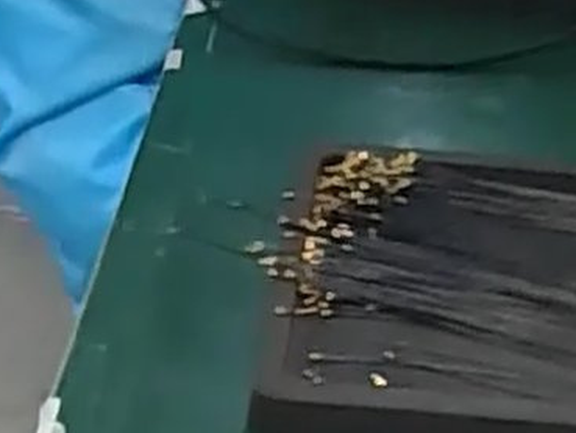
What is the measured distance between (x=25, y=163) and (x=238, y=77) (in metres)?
0.394

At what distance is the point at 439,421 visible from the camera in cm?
36.9

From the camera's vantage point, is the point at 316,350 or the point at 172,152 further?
the point at 172,152

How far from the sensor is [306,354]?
0.398 m

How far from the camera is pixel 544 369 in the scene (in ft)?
1.288

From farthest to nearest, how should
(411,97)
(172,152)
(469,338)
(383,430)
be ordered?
(411,97) → (172,152) → (469,338) → (383,430)

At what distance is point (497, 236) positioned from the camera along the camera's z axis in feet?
1.475

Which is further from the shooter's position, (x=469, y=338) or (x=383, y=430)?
(x=469, y=338)

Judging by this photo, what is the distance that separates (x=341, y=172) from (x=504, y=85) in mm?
150

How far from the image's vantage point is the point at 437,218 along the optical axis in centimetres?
46.0

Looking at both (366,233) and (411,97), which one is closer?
(366,233)

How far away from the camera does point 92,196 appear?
91.8cm

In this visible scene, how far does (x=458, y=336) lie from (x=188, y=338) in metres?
0.096

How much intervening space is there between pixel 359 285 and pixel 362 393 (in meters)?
0.057

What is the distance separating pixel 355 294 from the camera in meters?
0.422

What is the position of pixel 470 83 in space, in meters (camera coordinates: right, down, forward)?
(0.094, -0.069, 0.588)

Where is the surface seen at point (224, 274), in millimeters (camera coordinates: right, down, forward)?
(-23, 21, 428)

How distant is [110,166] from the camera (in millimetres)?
903

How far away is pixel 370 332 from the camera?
0.410 m

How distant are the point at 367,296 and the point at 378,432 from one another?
66mm

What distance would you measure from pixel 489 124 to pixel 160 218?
18.9 centimetres

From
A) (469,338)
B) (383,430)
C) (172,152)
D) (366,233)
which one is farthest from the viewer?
(172,152)

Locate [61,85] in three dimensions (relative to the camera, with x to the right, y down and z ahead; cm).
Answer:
(-17.4, -10.1, 90.3)
